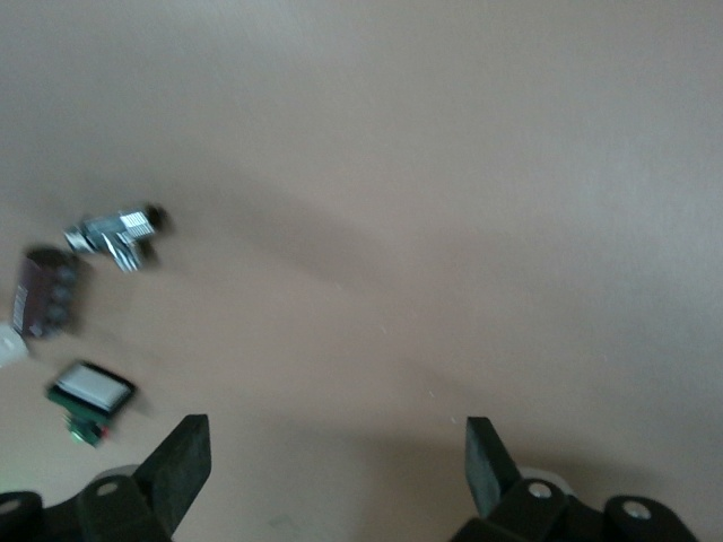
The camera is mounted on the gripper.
Using depth, how far is the brown block seen at (45, 291) from the white-faced switch seen at (92, 395)? Tell me briefly.
~81 mm
Looking at this photo, what's the depth of the white-faced switch seen at (92, 395)? Answer in a sentence.
Its depth is about 315 mm.
What's the distance from my viewpoint to the brown block seen at (45, 291)? Tell me briefly.
294 mm or so.
What's the depth to the spot at (371, 430)? Tell me briefly.
Roughly 324 mm.
Judging by depth only, is the spot at (580, 516) nearer to the viewer than the spot at (476, 424)?
yes
From the camera, how far is the spot at (136, 483)? Answer in a sentence.
I'd estimate 115 mm.
depth of the spot at (383, 247)
Answer in a sentence.
I'd say 280 mm.
Going by depth from the camera, is the spot at (243, 477) the nearer one relative to the spot at (415, 352)?
no
